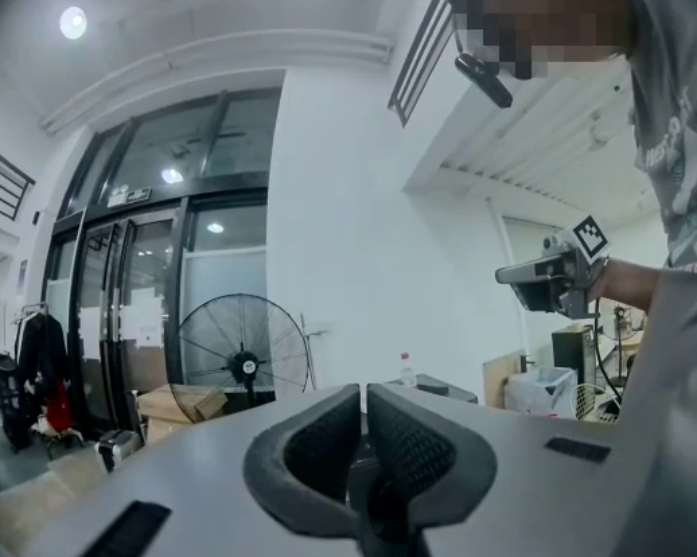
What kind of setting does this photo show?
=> It shows an indoor workspace with white walls and tall, dark-framed glass doors.
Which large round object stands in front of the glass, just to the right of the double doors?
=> A large black fan
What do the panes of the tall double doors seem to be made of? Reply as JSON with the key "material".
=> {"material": "glass"}
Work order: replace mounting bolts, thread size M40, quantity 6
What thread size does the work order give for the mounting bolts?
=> M40
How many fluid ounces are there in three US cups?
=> There are 24 US fluid ounces in three US cups.
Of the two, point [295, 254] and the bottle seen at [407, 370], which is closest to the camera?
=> the bottle seen at [407, 370]
